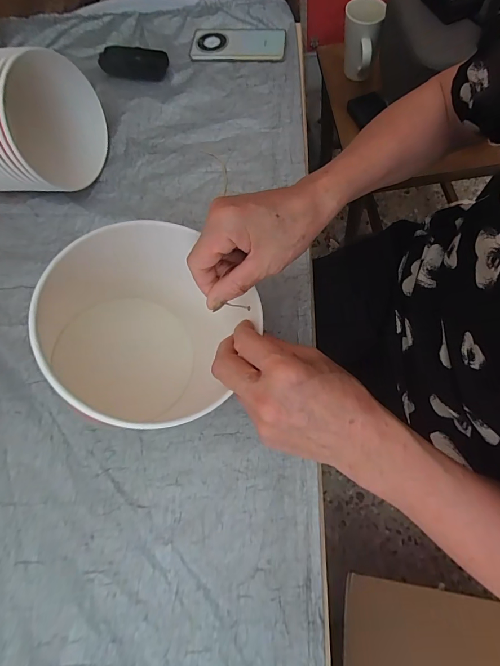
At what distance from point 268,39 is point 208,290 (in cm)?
51.2

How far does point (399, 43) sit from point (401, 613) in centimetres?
100.9

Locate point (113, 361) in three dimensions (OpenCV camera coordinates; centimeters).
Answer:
(-13.2, 1.8, 39.3)

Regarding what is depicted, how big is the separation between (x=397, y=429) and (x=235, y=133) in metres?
0.450

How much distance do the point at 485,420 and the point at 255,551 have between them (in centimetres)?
24.0

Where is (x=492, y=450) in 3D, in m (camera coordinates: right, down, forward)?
(0.216, 0.098, 0.312)

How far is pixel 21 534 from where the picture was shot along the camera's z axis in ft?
1.362

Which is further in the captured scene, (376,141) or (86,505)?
(86,505)

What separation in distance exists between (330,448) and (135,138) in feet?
1.629

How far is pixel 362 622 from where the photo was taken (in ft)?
2.034

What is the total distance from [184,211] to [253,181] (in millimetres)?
104

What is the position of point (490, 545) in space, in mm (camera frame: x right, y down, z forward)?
(167, 139, 259)

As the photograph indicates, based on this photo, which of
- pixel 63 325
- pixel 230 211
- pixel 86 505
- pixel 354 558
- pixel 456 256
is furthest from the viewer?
pixel 354 558

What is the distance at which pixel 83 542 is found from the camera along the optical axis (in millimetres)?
405

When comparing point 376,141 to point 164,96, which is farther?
point 164,96

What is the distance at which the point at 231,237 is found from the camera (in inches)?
10.14

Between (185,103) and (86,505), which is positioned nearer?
(86,505)

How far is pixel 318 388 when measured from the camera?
0.259 m

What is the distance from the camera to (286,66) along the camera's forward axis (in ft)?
1.633

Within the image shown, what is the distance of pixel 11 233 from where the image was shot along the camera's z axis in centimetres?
49.3

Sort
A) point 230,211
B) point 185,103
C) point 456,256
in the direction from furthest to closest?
point 185,103, point 456,256, point 230,211

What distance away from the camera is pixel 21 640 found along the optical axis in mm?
400

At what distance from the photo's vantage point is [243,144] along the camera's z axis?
1.571ft
